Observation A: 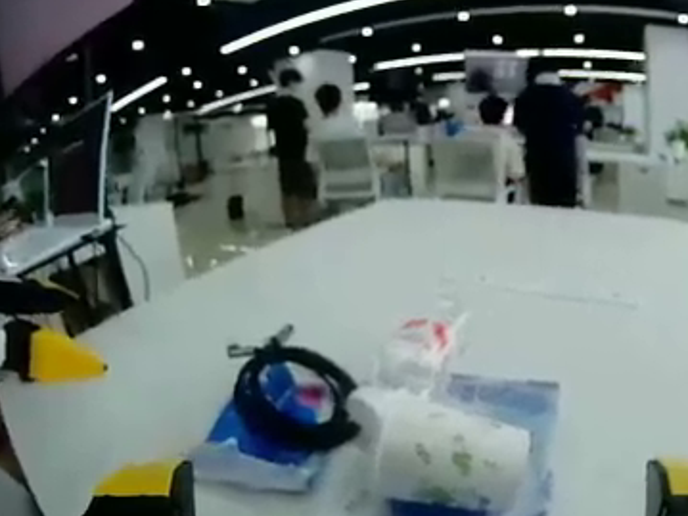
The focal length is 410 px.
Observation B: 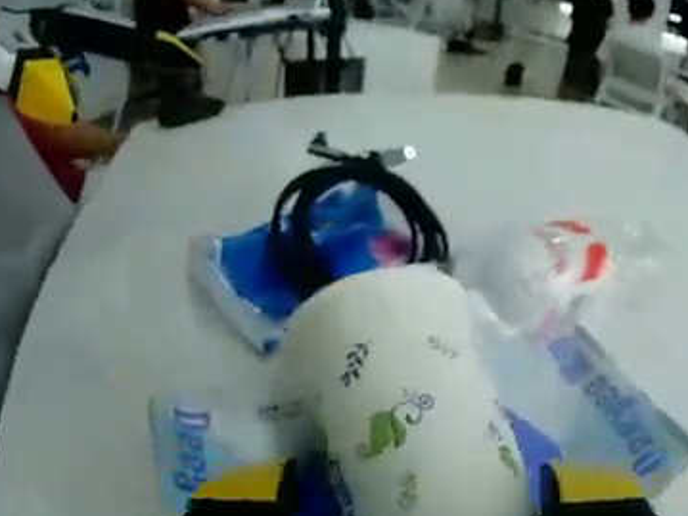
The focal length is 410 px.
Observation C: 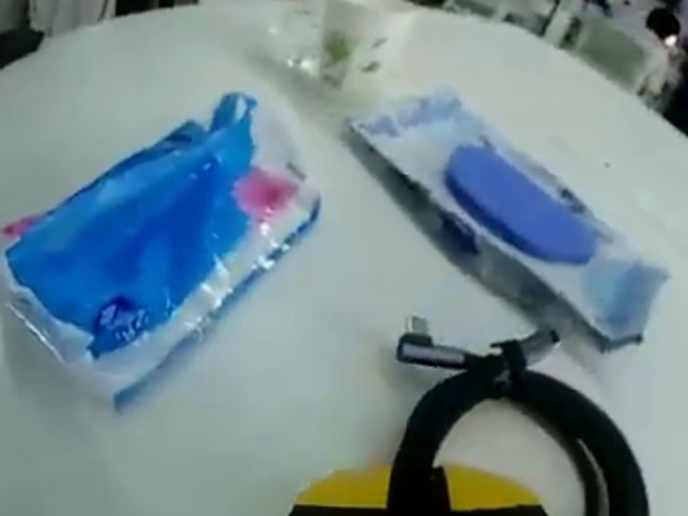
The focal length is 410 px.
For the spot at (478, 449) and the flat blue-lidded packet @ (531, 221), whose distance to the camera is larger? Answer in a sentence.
Comparing the spot at (478, 449) with the flat blue-lidded packet @ (531, 221), the object at greater depth is the flat blue-lidded packet @ (531, 221).
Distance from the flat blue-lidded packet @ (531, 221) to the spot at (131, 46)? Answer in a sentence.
Measured in 3D, the distance from the spot at (131, 46) to the flat blue-lidded packet @ (531, 221) is 40.4 centimetres.
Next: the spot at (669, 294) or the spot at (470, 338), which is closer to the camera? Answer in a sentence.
In the comparison between the spot at (669, 294) and the spot at (470, 338), the closer to the camera is the spot at (470, 338).
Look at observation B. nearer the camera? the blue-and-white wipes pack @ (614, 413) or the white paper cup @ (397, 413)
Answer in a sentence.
Of the blue-and-white wipes pack @ (614, 413) and the white paper cup @ (397, 413), nearest the camera position is the white paper cup.
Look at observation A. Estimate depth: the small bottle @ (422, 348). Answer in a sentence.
Judging by eye, the small bottle @ (422, 348) is 33.3 centimetres from the camera.
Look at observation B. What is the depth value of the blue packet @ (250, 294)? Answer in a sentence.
The camera is separated from the blue packet @ (250, 294) by 20.3 centimetres.
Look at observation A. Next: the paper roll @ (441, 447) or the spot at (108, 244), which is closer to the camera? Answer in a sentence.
Of the paper roll @ (441, 447) and the spot at (108, 244), the shallower in depth is the paper roll @ (441, 447).
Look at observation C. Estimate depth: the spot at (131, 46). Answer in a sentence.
The spot at (131, 46) has a depth from the camera of 33.6 centimetres.
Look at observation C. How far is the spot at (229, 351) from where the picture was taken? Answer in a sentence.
Measured from the camera, the spot at (229, 351) is 14.0 centimetres away.
